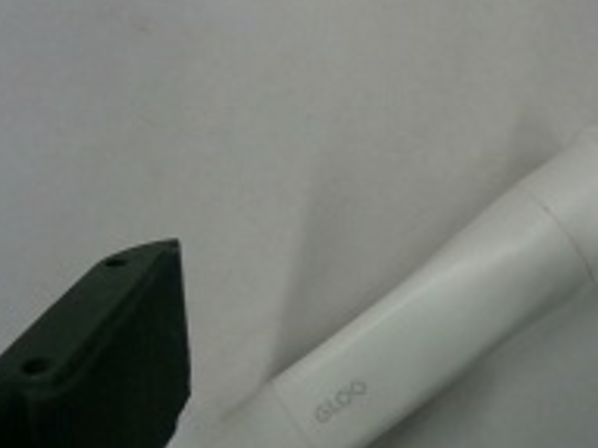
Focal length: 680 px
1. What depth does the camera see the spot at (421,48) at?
about 14.5 centimetres
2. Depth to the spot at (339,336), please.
about 12.8 centimetres
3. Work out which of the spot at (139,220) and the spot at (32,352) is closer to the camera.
the spot at (32,352)
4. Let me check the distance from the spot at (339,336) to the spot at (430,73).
about 6.0 centimetres
